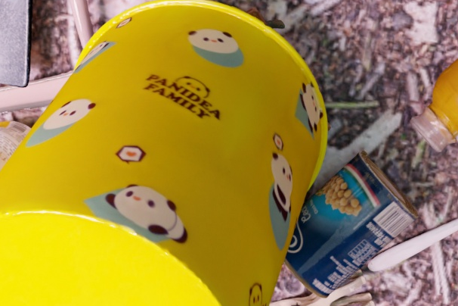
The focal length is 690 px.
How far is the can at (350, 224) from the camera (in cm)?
60.8
